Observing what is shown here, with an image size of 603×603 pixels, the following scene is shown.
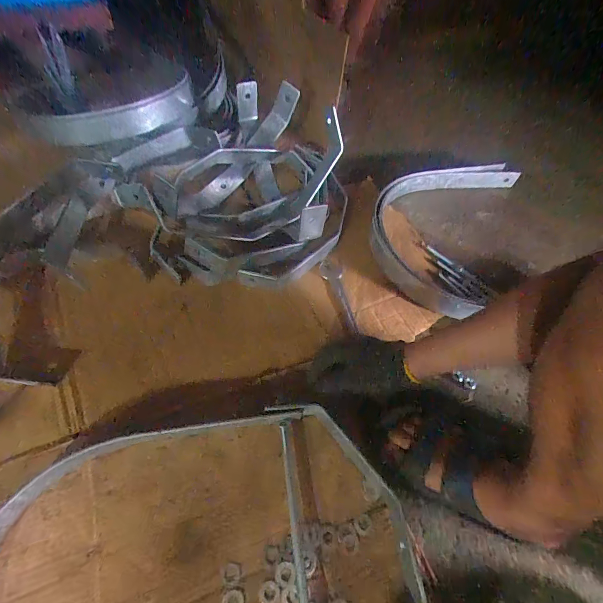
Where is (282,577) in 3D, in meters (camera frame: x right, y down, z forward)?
(-0.024, 0.335, 0.431)

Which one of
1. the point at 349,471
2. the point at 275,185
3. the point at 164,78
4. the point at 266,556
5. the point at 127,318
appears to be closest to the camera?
the point at 266,556

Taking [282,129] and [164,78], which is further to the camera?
[164,78]

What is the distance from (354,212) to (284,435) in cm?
50.4

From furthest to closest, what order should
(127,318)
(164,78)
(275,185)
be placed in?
(164,78) > (275,185) > (127,318)

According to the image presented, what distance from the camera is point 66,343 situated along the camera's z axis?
580 mm

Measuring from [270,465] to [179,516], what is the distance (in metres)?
0.13

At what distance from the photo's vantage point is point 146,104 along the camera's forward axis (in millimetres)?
684

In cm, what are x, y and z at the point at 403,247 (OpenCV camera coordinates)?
(20.6, -10.9, 71.9)

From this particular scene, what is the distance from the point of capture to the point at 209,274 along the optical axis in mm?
615

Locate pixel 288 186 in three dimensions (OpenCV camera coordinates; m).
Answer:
(-0.031, -0.279, 0.856)

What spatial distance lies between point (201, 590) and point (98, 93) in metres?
1.13

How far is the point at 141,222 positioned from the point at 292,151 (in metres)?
0.34

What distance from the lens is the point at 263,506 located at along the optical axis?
46.6 centimetres

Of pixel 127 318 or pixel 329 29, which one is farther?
pixel 127 318

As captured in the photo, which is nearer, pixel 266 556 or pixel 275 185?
pixel 266 556

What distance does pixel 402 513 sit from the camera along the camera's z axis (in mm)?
482

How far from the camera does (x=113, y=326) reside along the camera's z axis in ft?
1.99

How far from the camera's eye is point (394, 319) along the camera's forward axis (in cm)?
65.6

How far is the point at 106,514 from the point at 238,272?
38.8cm

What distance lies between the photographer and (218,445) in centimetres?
50.3

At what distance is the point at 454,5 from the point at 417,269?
0.41 m

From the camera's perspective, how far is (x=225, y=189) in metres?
0.75
